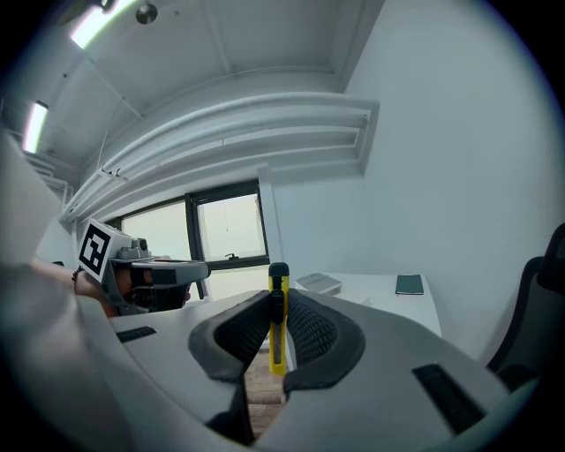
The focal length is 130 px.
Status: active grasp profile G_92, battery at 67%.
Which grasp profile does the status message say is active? The active grasp profile is G_92.
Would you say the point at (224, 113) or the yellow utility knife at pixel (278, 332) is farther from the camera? The point at (224, 113) sits farther back.
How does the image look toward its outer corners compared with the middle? Dark at the corners
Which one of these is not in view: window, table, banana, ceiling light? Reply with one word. Banana
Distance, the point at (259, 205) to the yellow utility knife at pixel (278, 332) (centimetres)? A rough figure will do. About 140 cm apart.
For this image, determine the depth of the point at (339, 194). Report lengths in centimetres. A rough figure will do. It's roughly 118 cm from the lens.
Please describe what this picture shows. A gripper with dark, textured fingers is around a yellow and black tool in a white room with windows, pipes along the wall and a white table, while a person's arm is seen at the left with another handheld device.
